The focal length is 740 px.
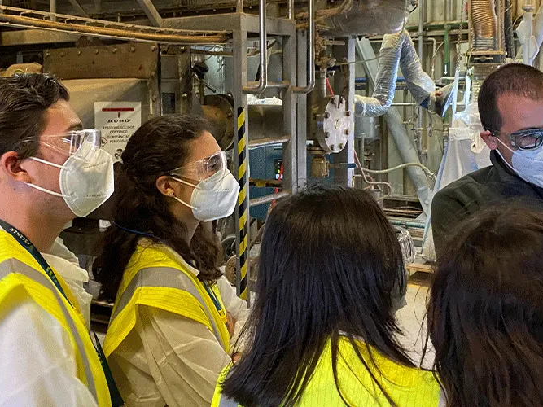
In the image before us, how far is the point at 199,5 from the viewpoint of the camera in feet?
14.0

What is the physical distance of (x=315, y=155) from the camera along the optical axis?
483 centimetres

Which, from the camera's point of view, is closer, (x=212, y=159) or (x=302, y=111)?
(x=212, y=159)

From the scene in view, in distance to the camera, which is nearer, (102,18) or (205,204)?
(205,204)

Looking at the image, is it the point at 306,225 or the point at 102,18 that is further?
the point at 102,18

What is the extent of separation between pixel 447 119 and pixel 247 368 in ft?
20.5

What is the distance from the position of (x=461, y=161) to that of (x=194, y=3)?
2.30 meters

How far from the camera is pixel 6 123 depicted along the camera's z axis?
1.42 metres

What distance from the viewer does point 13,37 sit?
434 cm

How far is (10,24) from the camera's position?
263cm

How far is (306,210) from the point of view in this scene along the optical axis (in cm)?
116

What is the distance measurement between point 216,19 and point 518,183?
233 cm

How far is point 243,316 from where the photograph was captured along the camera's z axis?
2.18 meters

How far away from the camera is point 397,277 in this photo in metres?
1.16

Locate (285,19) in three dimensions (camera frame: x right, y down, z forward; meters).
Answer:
(0.08, -1.03, 4.14)

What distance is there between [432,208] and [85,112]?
81.0 inches

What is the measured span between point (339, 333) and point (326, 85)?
387 centimetres

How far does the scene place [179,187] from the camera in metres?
1.94

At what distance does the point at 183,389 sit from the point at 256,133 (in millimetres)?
2935

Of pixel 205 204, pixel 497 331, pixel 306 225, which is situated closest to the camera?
pixel 497 331

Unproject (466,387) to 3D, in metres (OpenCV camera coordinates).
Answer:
(0.25, 0.24, 0.96)

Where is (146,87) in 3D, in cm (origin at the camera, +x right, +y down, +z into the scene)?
(-68, -63, 402)

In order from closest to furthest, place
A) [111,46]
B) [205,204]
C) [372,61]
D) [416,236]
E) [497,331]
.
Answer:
[497,331], [205,204], [111,46], [416,236], [372,61]
